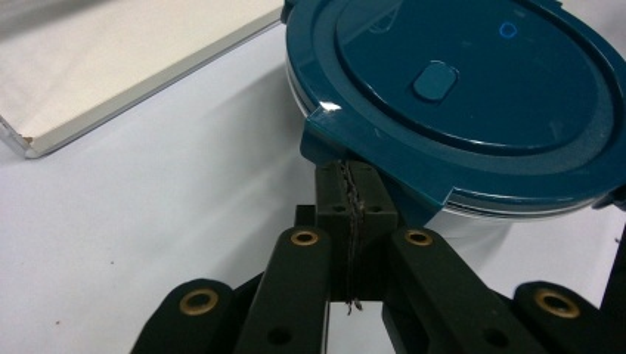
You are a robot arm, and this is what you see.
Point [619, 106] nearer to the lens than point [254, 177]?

yes

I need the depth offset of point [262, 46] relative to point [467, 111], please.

117 mm

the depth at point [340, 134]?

97 mm

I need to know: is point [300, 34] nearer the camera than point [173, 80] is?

yes

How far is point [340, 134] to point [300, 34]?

52 mm

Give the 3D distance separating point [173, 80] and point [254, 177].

84 mm

